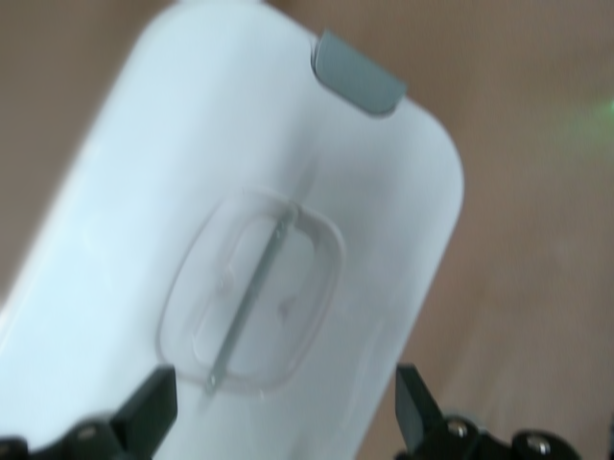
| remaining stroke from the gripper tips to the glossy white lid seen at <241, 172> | 7.8 cm |
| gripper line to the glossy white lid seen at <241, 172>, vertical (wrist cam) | Up 9.4 cm |
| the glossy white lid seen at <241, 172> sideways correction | Left 3.3 cm |
